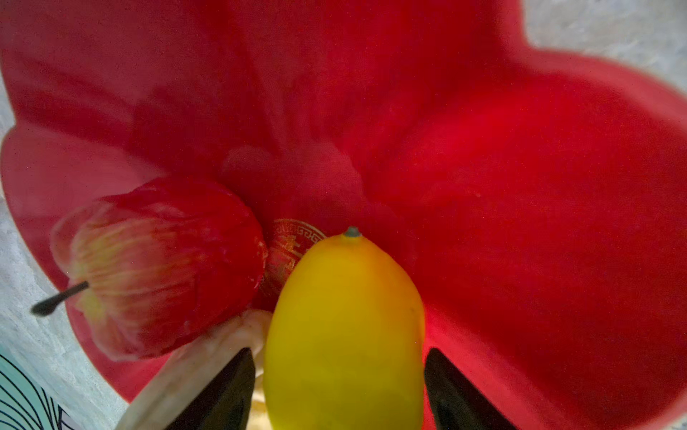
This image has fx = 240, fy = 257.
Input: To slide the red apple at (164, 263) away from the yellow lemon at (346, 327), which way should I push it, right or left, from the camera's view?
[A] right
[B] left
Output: B
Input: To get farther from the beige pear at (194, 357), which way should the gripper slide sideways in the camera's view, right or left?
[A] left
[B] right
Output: B
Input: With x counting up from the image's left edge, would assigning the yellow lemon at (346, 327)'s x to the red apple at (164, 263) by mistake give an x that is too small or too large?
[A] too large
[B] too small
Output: A
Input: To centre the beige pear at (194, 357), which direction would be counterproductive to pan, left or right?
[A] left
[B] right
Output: B
